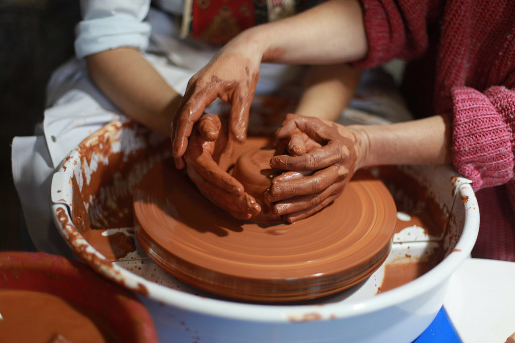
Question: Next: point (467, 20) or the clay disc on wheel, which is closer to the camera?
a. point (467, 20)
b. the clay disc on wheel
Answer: b

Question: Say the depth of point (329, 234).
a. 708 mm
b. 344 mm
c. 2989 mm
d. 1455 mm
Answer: a

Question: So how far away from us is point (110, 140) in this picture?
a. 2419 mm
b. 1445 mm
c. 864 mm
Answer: c

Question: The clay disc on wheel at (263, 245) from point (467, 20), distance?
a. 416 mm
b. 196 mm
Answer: a

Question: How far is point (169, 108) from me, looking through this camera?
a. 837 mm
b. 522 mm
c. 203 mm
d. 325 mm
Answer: a

